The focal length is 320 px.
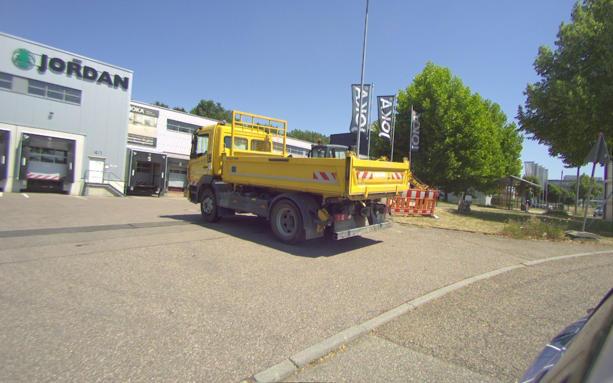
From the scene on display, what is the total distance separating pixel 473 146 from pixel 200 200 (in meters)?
21.1

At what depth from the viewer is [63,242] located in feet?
18.9

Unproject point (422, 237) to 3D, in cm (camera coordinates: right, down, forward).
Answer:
(310, 124, 816)

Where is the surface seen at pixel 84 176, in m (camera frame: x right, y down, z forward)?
(-18.65, -0.94, 27.15)

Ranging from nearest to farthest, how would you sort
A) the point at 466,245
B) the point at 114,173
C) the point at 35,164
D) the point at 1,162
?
the point at 466,245 → the point at 1,162 → the point at 35,164 → the point at 114,173

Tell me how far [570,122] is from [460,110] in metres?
9.04

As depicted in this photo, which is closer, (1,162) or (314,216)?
(314,216)

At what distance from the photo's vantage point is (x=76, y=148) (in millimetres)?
26588

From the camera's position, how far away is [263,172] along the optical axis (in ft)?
23.8

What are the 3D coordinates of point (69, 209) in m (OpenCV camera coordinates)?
(-8.10, 0.71, 11.01)

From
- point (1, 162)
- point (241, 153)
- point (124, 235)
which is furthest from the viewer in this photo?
point (1, 162)

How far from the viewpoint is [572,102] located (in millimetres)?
12113

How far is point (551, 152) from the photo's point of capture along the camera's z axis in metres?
15.9

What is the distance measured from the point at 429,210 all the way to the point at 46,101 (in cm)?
2940

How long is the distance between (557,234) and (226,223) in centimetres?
937

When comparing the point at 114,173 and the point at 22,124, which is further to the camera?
the point at 114,173

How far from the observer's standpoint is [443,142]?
914 inches

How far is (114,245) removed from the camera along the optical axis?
5.81m

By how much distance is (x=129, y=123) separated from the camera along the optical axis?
33812 mm

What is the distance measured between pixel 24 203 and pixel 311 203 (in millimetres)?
12222

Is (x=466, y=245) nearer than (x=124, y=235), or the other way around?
(x=124, y=235)

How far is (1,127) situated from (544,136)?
33921mm

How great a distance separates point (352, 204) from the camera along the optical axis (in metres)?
6.48
